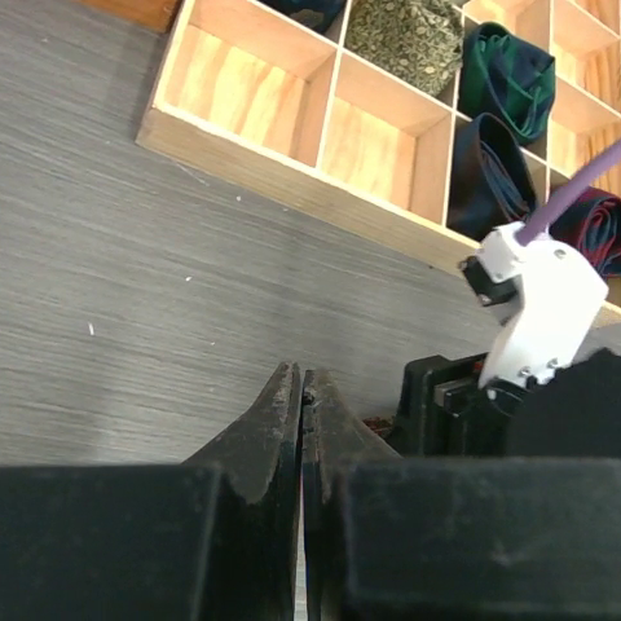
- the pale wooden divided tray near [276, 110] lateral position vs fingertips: left: 2 cm
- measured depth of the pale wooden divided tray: 42 cm
